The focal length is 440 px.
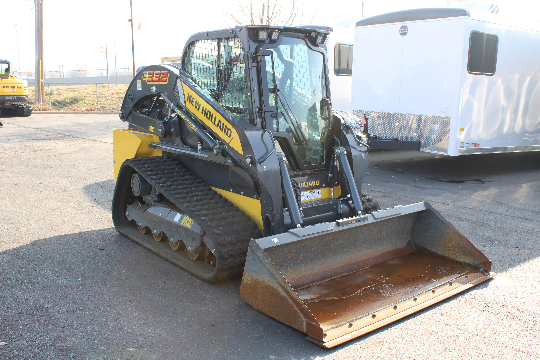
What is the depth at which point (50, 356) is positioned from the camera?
3.07 meters

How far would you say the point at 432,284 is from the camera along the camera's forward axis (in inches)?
159

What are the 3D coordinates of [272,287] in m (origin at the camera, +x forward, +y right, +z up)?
(3.39, 0.02, -0.82)

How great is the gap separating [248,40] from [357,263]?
2455mm

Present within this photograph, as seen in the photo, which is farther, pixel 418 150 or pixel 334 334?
pixel 418 150

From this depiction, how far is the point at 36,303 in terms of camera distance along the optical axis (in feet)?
12.6

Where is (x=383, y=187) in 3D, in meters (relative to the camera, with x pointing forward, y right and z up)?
(8.40, 2.16, -0.15)

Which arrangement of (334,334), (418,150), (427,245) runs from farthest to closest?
1. (418,150)
2. (427,245)
3. (334,334)

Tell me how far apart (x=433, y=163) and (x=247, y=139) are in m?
8.38

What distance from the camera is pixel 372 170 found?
10.3 metres

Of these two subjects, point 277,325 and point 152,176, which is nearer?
point 277,325

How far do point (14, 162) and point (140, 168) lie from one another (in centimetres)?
649

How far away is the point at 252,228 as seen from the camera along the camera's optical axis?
4.25 metres

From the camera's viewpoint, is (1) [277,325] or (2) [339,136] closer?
(1) [277,325]

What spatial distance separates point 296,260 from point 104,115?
21.0 meters

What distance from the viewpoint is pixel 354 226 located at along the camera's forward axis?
4090 millimetres

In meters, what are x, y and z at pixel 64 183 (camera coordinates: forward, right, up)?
(8.27, -3.86, -0.06)

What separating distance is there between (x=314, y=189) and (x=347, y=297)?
132 cm

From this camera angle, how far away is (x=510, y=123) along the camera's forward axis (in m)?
9.55

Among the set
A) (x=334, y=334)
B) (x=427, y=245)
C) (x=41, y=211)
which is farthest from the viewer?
(x=41, y=211)

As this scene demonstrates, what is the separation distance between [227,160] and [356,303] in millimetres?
1807

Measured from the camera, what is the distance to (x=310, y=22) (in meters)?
22.6

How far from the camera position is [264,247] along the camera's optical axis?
3492mm
